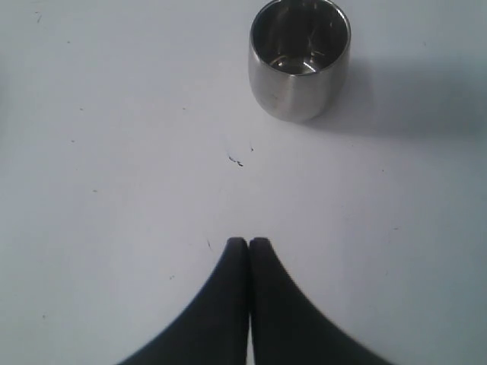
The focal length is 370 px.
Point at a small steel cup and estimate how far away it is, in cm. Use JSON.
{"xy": [300, 37], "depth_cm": 29.8}
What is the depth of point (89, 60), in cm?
36.5
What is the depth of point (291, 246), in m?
0.278
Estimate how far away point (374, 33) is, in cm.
34.6
